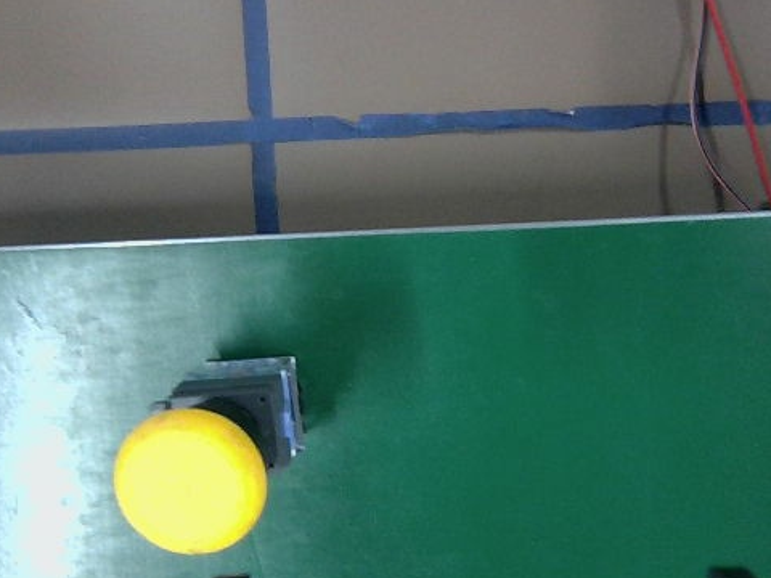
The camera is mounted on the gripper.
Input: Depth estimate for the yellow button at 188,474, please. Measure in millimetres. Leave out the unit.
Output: 202
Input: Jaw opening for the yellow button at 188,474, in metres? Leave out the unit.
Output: 0.041
